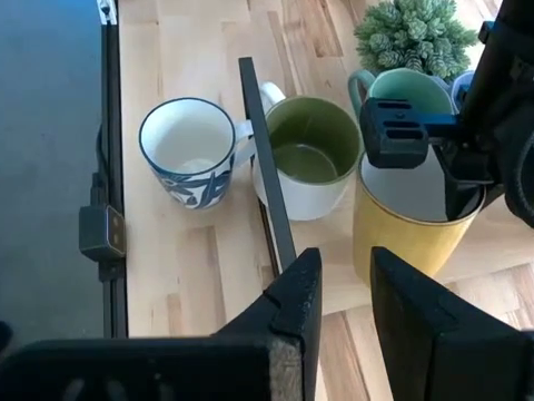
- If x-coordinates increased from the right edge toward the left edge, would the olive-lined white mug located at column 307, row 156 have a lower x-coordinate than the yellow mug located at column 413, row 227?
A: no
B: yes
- A: no
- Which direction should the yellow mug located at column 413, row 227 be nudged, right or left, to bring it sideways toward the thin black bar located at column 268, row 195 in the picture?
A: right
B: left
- B: left
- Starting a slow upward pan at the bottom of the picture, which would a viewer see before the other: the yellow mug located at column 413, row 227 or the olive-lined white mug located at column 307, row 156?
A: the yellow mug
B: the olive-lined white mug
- A: the yellow mug
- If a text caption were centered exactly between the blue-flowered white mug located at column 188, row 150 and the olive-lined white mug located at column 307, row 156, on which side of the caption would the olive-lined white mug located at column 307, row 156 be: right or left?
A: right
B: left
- A: right
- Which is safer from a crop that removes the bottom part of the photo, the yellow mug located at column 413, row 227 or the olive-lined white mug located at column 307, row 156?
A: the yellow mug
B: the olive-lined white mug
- B: the olive-lined white mug
